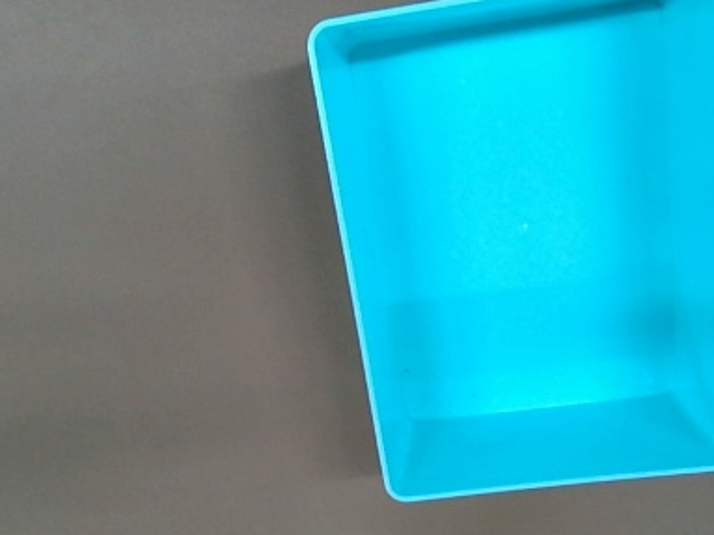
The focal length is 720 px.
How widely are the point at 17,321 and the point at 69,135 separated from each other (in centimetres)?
16.3

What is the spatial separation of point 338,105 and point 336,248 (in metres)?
0.125

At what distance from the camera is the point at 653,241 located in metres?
0.527

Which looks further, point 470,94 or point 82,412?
point 82,412

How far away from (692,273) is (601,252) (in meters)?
0.069

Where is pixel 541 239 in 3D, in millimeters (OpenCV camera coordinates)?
(139, -21, 537)

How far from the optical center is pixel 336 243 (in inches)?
21.85

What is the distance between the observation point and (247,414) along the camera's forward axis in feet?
1.975

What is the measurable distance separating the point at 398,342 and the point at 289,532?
207 mm

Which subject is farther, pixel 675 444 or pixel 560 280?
pixel 560 280

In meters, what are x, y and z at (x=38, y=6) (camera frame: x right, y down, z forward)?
(-0.226, -0.185, 0.531)

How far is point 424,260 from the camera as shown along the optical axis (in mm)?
551

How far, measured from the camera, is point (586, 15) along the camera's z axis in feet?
1.614

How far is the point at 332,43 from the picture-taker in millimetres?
458

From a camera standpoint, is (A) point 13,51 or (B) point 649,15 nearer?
(B) point 649,15

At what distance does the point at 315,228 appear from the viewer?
0.553 metres

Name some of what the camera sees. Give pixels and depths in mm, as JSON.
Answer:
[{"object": "turquoise bin", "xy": [541, 226], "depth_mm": 534}]

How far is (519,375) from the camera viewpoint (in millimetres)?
568
